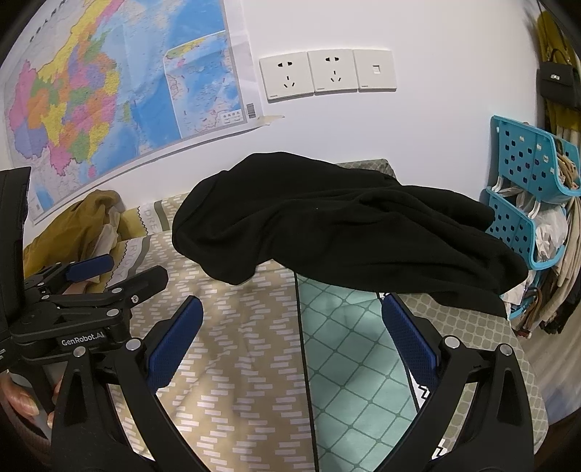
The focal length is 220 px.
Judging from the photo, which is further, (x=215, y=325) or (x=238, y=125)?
(x=238, y=125)

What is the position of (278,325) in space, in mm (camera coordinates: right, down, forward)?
(-9, 84, 202)

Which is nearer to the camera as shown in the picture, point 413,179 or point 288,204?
point 288,204

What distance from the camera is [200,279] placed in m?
0.269

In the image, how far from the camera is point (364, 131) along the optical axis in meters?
0.394

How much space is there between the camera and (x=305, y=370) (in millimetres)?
163

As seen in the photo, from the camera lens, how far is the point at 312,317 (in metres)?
0.203

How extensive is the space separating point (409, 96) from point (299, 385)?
516 mm

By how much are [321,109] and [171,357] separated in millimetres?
431

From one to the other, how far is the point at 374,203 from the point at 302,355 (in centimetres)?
16.9

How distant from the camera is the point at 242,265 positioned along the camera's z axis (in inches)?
9.98

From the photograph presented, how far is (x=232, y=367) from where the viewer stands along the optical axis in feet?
0.563

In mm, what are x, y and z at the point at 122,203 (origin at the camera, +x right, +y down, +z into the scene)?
(-408, -82, 441)

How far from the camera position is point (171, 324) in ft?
0.261

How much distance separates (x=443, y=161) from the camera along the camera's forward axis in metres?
0.418

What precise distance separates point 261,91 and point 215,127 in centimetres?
11.2

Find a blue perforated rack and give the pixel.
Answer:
[527, 174]

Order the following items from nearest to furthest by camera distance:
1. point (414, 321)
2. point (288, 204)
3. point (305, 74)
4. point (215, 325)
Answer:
point (414, 321) → point (215, 325) → point (288, 204) → point (305, 74)

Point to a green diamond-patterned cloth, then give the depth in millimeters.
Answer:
(345, 345), 174 millimeters
